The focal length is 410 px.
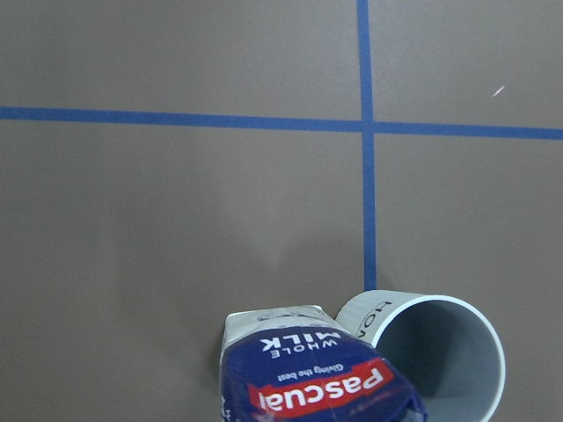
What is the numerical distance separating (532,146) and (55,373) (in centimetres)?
42.4

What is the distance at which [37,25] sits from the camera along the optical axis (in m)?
0.321

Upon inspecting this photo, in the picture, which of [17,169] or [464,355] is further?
[17,169]

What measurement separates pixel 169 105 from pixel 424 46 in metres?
0.223

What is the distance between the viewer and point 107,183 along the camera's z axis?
1.029 feet

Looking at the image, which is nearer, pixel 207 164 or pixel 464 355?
pixel 464 355

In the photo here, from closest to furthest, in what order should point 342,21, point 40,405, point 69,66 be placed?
point 40,405, point 69,66, point 342,21

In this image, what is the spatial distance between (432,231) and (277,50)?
0.648ft

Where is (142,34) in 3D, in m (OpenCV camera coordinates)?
(-0.112, -0.144, 0.329)

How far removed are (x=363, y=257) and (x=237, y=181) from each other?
0.118 metres

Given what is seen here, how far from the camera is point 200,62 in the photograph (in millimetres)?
331

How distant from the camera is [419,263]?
334mm

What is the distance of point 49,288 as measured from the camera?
30.1 centimetres

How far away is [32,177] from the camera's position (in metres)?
0.308

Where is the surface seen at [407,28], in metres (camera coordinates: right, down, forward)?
(0.109, -0.161, 0.355)

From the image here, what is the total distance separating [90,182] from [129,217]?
4.0 centimetres

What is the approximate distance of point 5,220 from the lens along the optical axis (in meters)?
0.303

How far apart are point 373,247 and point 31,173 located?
271mm

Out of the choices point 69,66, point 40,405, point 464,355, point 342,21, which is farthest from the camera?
point 342,21

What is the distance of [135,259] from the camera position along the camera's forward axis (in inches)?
12.20

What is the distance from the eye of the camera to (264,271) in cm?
31.9

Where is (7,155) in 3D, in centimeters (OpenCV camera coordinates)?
(-20.7, -4.4, 30.8)

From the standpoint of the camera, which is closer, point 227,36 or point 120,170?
point 120,170
